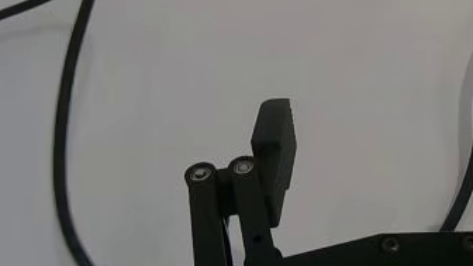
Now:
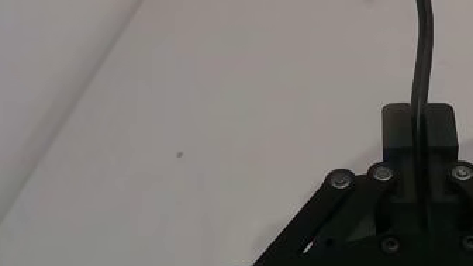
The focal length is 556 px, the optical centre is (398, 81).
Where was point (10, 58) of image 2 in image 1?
out of view
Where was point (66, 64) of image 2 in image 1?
out of view
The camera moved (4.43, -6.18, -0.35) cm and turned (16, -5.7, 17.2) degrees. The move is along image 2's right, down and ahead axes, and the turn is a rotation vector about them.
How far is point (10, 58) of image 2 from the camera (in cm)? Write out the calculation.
In image 1: out of view, so can't triangulate
Estimated depth: about 52.0 cm
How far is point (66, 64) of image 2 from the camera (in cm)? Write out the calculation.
In image 1: out of view, so can't triangulate
Estimated depth: about 56.7 cm
